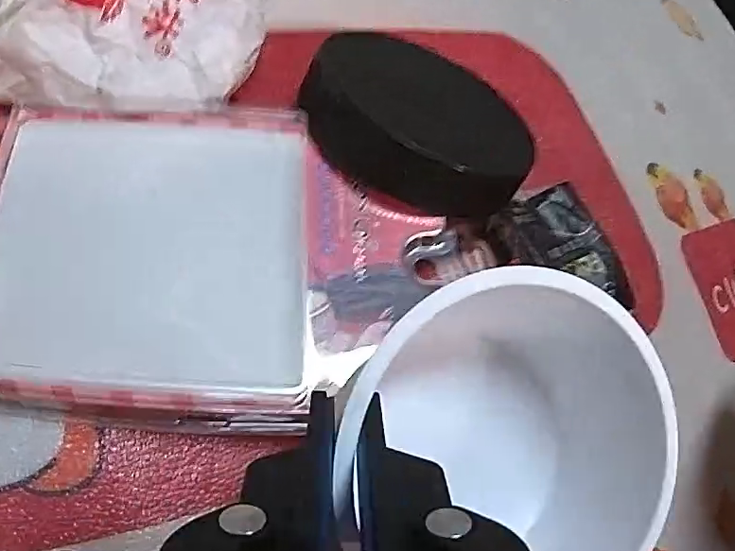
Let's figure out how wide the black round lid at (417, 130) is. about 8.5 cm
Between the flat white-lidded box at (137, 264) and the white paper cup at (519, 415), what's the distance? about 11.9 cm
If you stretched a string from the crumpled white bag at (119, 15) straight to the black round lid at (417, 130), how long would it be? about 11.1 cm
